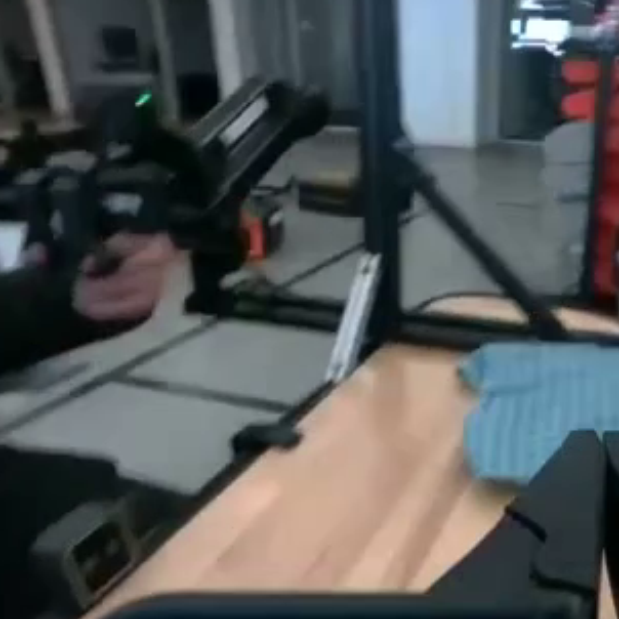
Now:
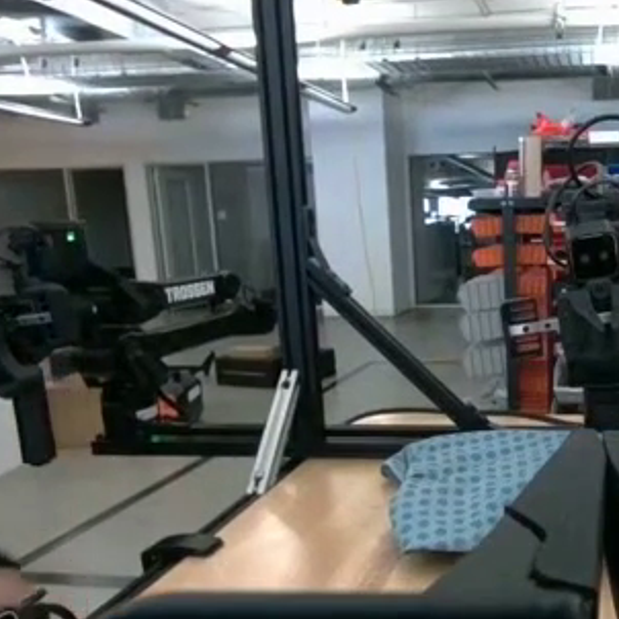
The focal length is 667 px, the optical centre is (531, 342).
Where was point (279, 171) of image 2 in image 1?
[367, 41]
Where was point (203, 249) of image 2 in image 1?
[285, 55]
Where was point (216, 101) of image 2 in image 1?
out of view
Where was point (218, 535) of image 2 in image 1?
[298, 428]
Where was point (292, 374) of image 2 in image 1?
[373, 258]
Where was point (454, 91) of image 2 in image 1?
out of view
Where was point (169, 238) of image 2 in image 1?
[251, 39]
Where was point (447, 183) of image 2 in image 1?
[540, 3]
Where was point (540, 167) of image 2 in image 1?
out of view
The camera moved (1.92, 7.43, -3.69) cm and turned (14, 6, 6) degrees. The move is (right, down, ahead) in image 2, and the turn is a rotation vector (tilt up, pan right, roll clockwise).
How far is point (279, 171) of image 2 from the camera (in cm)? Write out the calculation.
In image 1: (367, 41)
Lens distortion: small
Corrected for the turn = (367, 41) rotated by (-14, -6, -6) degrees = (284, 235)
Disparity in y = 235 - 171 = 64 px
Pixels from centre = 235 - 342 = -107 px
Depth = (focal length × move down - pixels from centre × move ahead) / disparity = (667 × 7.43 - (-107) × (-3.69)) / 64 = (4955.81 - 394.83) / 64 = 4560.98 / 64 = 71.3 cm
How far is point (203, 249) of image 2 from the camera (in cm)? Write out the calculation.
In image 1: (285, 55)
Lens distortion: small
Corrected for the turn = (285, 55) rotated by (-14, -6, -6) degrees = (202, 254)
Disparity in y = 254 - 249 = 5 px, too small to triangulate
Depth by eye ≈ 493.4 cm
